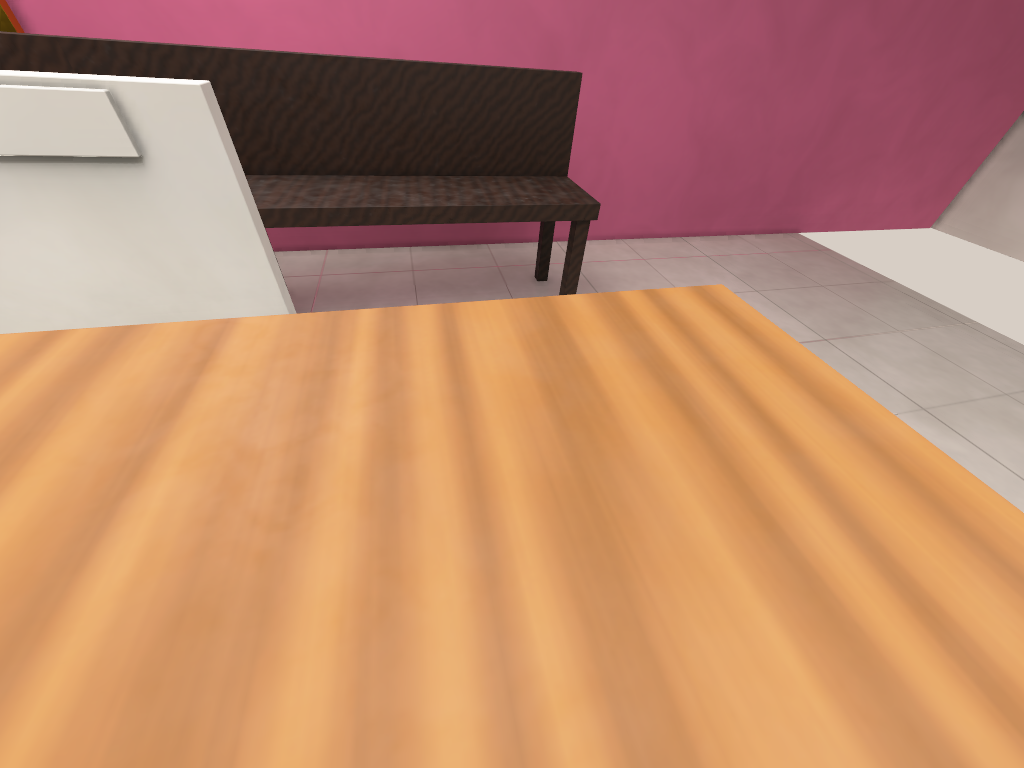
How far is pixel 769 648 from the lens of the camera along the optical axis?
0.445ft

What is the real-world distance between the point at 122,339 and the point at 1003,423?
2.358 meters

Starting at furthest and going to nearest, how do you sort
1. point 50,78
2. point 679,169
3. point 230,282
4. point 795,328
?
point 679,169
point 795,328
point 230,282
point 50,78

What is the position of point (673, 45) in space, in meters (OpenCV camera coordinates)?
(0.790, -1.655, 1.841)

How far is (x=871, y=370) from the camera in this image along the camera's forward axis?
62.06 inches

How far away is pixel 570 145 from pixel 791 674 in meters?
1.805

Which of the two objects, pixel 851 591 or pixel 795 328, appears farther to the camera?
pixel 795 328

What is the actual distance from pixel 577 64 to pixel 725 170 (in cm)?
116.1

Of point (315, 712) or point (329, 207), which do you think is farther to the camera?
point (329, 207)

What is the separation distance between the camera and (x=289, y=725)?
0.370ft

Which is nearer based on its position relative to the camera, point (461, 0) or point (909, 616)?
point (909, 616)

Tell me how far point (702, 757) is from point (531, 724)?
0.052 m

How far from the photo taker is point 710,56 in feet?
6.264

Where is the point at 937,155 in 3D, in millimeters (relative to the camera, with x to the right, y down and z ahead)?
(2977, -1599, 2635)

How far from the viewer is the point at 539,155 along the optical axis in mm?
1559

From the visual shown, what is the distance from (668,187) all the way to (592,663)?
2717 mm

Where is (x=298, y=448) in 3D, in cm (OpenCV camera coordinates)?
(-10.6, 3.2, 18.6)

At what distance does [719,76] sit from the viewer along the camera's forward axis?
6.494 feet

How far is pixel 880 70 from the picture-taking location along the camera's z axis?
2.156m

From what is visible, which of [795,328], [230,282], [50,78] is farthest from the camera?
[795,328]

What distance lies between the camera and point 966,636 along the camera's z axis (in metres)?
0.143

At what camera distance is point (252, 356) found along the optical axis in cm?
23.4

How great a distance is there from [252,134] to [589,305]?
5.225ft
